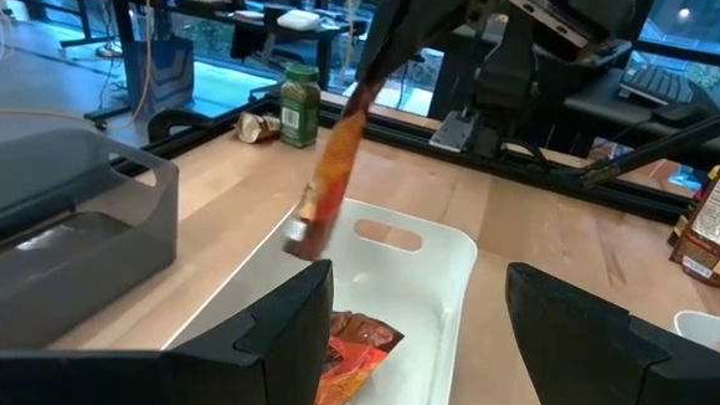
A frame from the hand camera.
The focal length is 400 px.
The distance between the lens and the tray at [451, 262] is 0.316 metres.
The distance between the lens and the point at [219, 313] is 0.229 metres.
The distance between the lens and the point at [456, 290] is 0.308 metres.
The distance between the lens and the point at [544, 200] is 0.544 metres.
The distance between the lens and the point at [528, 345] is 0.090 metres.
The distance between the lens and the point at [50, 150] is 0.358 metres.
